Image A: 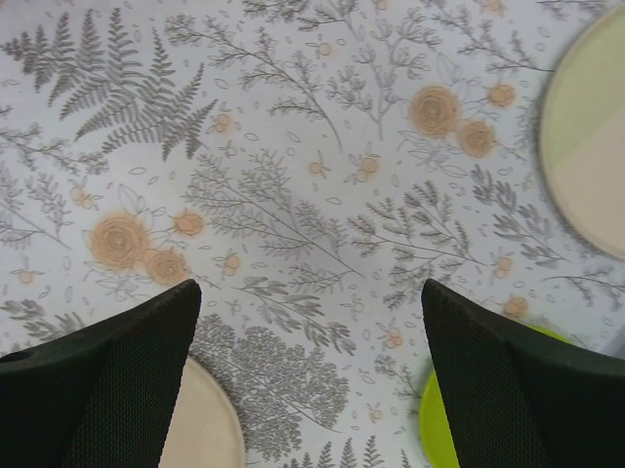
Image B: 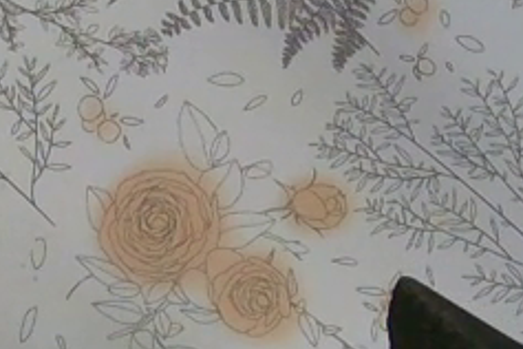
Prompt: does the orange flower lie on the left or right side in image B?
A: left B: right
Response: A

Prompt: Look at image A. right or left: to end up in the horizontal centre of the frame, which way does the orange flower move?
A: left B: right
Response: B

